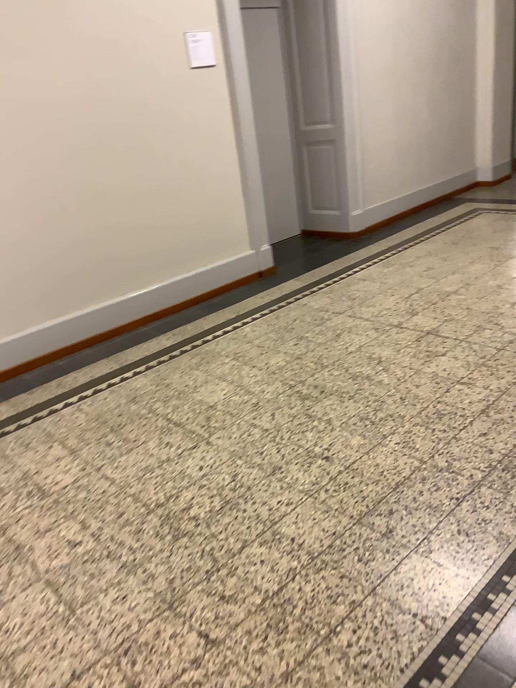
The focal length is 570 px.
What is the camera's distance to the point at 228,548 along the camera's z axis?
1805mm

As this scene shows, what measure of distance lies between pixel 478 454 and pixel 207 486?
1005 mm

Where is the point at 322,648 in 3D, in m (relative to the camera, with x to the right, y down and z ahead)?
(0.17, 0.79, 1.45)

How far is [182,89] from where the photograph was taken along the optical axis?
3771 mm

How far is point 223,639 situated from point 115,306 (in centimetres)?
257

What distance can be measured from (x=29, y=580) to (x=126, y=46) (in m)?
3.01

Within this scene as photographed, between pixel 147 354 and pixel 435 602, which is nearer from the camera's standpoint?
pixel 435 602

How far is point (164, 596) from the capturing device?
65.2 inches

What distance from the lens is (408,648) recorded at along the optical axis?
141cm

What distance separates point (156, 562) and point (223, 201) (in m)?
2.97

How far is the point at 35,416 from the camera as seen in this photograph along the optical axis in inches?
111

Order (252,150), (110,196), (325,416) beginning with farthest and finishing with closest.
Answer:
(252,150) → (110,196) → (325,416)

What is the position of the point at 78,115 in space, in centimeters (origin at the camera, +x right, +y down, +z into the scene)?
(-104, -128, 332)

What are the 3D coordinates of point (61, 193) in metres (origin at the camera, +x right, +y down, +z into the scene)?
(-1.14, -0.84, 3.35)

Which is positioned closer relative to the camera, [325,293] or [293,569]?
[293,569]

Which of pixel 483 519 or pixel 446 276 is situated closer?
pixel 483 519

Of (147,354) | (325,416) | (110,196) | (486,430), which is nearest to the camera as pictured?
(486,430)

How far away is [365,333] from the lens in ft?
10.6

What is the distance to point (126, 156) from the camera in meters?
3.59

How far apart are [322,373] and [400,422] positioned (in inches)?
22.9

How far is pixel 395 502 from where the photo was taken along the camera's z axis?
6.27 ft

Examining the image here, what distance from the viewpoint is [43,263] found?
3361 millimetres

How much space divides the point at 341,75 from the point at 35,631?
4.56 metres
